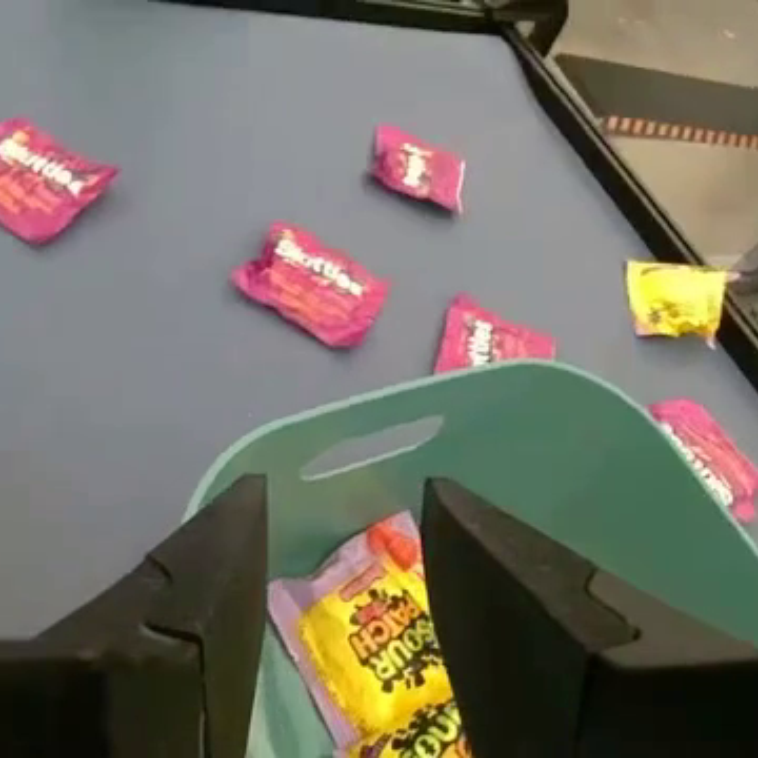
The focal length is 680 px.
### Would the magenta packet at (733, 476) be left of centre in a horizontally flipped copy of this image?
Yes.

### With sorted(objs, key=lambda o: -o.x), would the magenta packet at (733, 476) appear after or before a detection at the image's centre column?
Before.

